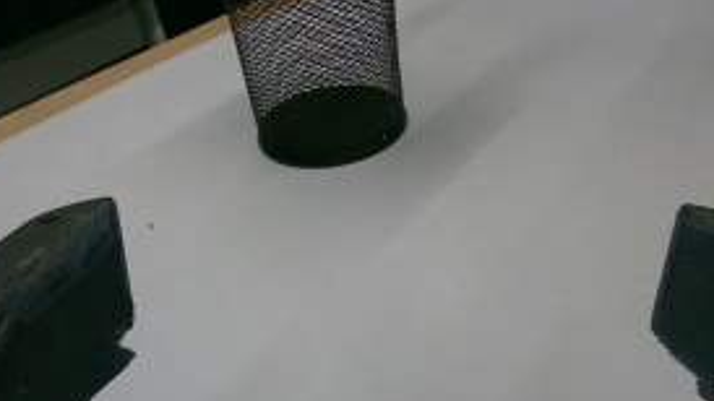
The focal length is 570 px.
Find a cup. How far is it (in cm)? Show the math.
Position in the image: (316, 58)
Edges: (238, 53), (397, 43)
Span in pixels = √((397 − 238)² + (53 − 43)²) = 159 px
True span ≈ 7.5 cm
Depth = focal length × true span ÷ span in pixels = 570 × 7.5 ÷ 159 = 26.9 cm
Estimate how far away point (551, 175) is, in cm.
25.6
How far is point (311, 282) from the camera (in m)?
0.222
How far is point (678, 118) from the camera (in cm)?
27.9
